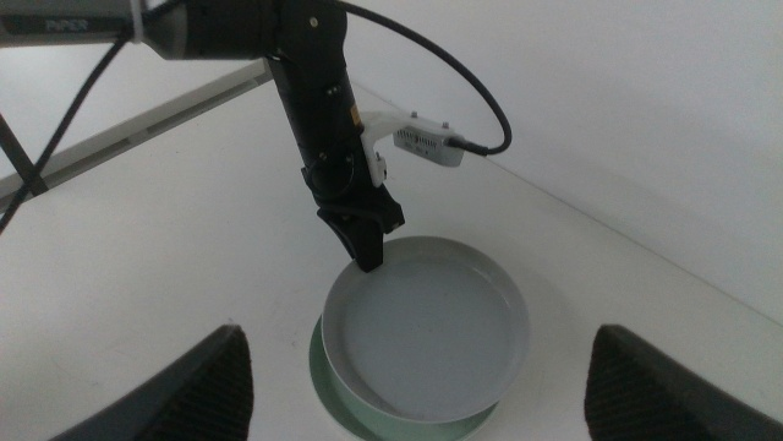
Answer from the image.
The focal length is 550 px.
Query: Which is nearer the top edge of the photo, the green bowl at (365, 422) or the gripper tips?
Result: The gripper tips are nearer the top of the photo than the green bowl at (365, 422).
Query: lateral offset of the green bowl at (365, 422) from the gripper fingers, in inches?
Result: Something like 1.1 inches left.
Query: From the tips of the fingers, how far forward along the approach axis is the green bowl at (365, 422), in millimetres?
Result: 292 millimetres or so.
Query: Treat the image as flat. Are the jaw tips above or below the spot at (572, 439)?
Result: In the image, the jaw tips are above the spot at (572, 439).
